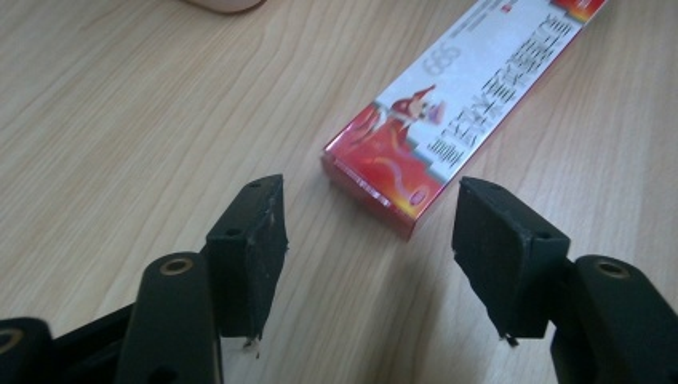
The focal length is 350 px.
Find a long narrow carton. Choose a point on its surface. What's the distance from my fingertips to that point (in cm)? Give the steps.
Where the fingertips would meet: at (368, 215), depth ≈ 11.4 cm
Long narrow carton: at (398, 152), depth ≈ 11.5 cm
Forward = object depth - fingertip depth = 11.5 - 11.4 = 0.1 cm
Right of the fingertips ≈ 1.0 cm
Down from the fingertips ≈ -2.0 cm
Distance = √(forward² + right² + down²) = √(0.1² + 1.0² + (-2.0)²) = 2.2 cm
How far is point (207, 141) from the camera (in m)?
0.152
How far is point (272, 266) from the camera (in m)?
0.087
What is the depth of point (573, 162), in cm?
13.5
